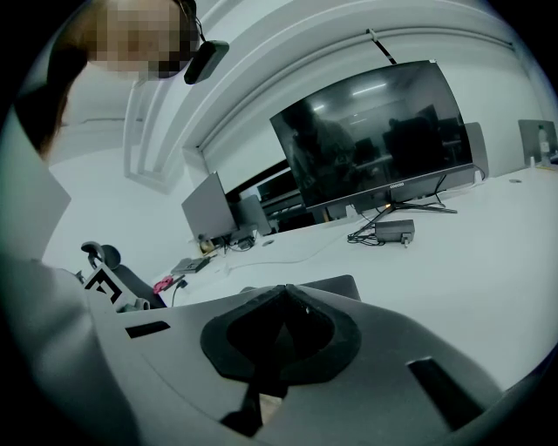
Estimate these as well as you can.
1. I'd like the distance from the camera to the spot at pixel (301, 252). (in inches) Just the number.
16.5
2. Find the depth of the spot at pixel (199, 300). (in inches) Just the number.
13.3
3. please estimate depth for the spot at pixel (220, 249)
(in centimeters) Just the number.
90.1
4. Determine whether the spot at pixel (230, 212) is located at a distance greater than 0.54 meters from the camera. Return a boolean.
True
